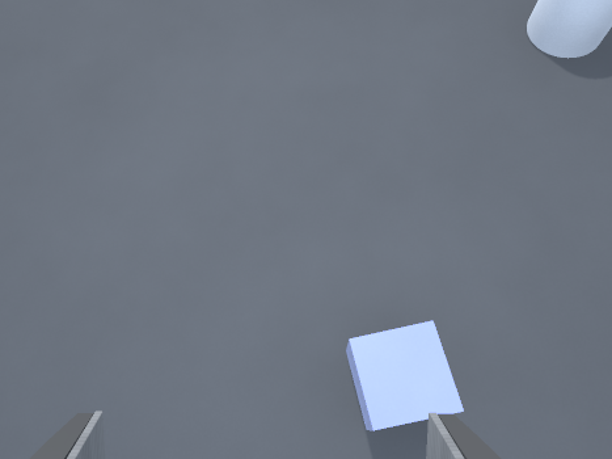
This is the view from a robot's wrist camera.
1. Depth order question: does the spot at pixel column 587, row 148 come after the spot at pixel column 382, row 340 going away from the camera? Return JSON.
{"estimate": true}
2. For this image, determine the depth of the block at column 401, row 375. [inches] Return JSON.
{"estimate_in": 6.2}
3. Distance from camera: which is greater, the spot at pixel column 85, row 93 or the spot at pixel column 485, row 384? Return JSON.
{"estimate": "spot at pixel column 85, row 93"}
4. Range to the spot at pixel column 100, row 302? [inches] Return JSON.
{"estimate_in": 7.8}
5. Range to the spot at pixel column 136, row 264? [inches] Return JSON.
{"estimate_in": 8.0}
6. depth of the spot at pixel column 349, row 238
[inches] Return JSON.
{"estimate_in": 8.0}
